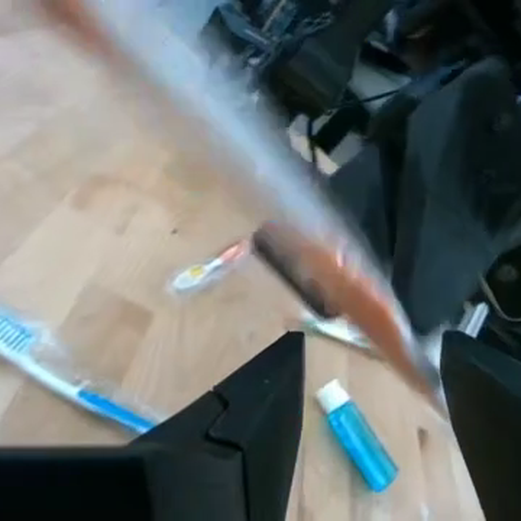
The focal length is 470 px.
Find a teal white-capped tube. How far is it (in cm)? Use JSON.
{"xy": [350, 427], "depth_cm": 37.3}
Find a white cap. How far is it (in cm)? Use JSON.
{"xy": [332, 395], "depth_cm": 38.4}
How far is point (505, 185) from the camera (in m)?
0.14
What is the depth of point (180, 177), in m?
0.45
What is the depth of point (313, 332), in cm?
44.4
